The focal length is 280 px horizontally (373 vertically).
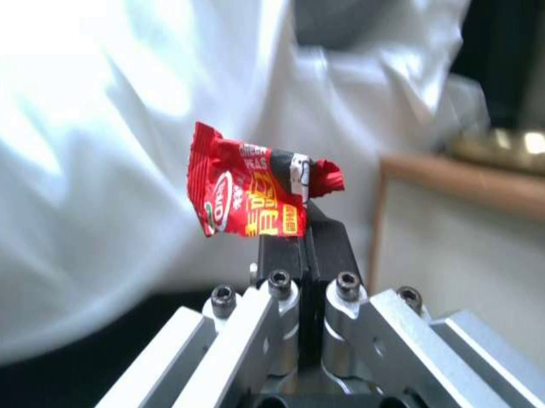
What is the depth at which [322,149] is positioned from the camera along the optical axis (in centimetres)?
28.9

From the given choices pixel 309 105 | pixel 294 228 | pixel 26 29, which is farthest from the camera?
pixel 309 105

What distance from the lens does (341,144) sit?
0.965 ft

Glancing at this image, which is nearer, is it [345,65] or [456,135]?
[345,65]

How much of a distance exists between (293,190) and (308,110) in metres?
0.178

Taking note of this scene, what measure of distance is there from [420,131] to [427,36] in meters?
0.087

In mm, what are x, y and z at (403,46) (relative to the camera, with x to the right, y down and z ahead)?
(150, -136, 319)

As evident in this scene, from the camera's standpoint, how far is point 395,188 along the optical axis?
0.313 m

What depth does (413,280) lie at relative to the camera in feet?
0.986

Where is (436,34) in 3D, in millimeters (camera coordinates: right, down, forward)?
(194, -151, 329)

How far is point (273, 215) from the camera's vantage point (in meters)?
0.118

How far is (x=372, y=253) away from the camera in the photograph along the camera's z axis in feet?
1.090

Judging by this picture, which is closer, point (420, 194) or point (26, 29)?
point (26, 29)

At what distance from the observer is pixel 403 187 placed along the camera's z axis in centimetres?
31.2

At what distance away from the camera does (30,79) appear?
15.9 centimetres

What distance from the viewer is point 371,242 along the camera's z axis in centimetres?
32.8

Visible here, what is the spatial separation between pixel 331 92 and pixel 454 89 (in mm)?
168

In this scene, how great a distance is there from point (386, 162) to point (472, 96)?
163 mm

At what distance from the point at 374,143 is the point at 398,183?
45 millimetres

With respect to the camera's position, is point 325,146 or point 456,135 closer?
point 325,146

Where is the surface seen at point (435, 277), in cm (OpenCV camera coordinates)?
(16.6, 5.7, 28.3)

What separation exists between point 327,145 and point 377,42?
0.114 m

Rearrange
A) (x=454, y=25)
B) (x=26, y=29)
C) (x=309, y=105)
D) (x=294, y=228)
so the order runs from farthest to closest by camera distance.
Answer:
(x=454, y=25), (x=309, y=105), (x=26, y=29), (x=294, y=228)
